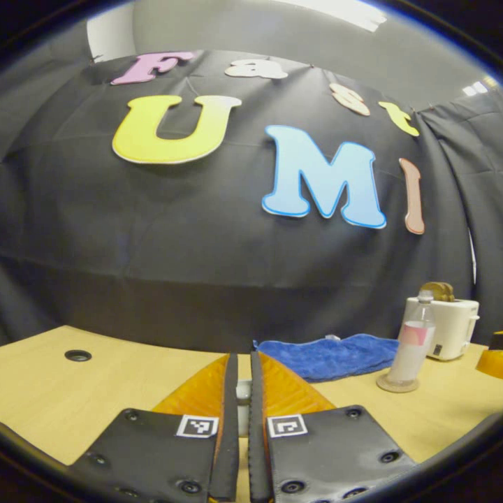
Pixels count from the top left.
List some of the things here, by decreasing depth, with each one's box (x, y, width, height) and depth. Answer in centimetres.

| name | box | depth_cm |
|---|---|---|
| brown letter I | [399, 158, 26, 77] | 61.0 |
| blue letter M | [262, 125, 124, 103] | 56.1 |
| yellow letter U | [112, 95, 130, 69] | 48.0 |
| blue towel | [254, 333, 144, 49] | 41.7 |
| clear plastic bottle | [377, 290, 59, 103] | 26.4 |

